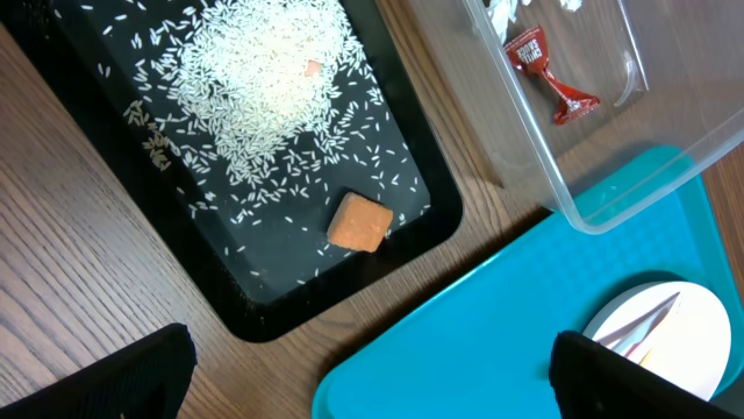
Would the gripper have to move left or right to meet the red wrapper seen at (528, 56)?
right

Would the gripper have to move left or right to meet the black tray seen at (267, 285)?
left

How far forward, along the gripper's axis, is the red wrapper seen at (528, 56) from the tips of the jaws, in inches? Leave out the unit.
9.1

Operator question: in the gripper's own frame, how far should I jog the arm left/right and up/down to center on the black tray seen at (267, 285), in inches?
left: 3.2, down: 4.3

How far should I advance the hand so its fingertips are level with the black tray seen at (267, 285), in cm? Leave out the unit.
16.6

